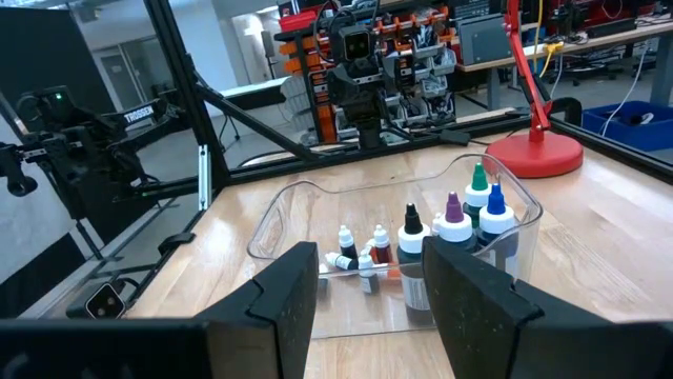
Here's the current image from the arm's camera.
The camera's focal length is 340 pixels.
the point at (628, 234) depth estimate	37.4 cm
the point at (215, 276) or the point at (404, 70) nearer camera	The point at (215, 276)
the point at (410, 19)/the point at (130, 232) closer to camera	The point at (410, 19)
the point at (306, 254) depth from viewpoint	8.8 cm
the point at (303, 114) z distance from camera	274.9 cm
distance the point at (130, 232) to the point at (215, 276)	286.2 cm
